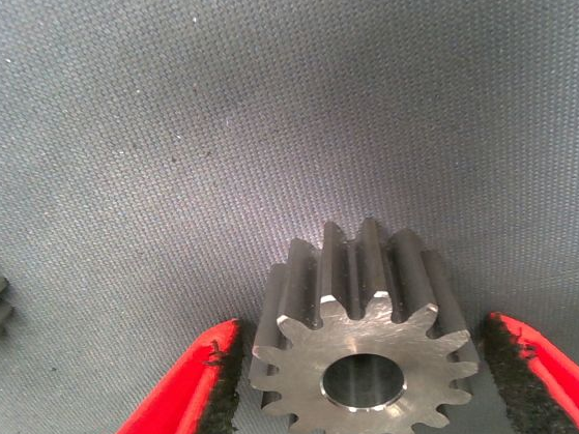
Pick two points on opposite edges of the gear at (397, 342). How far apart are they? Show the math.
Real span ≈ 4.3 cm
Edges: (263, 312), (478, 361)
Span in the image = sqrt((478 - 263)^2 + (361 - 312)^2) = 221 px
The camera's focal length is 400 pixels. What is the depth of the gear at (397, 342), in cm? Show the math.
Distance = focal length * real span / span in the image = 400 * 4.3 / 221 = 7.8 cm
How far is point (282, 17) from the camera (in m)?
0.062
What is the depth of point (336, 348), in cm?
7.4
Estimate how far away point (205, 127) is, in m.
0.071
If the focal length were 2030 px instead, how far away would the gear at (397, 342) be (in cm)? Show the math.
Distance = focal length * real span / span in the image = 2030 * 4.3 / 221 = 39.5 cm
